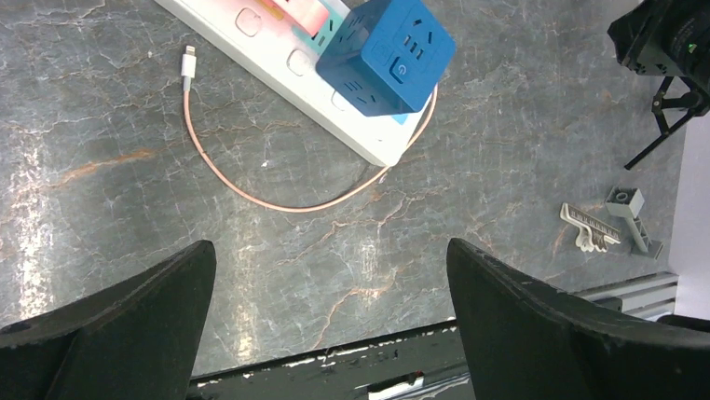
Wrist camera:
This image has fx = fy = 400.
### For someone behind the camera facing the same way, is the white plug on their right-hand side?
no

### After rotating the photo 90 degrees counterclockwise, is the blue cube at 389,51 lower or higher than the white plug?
higher

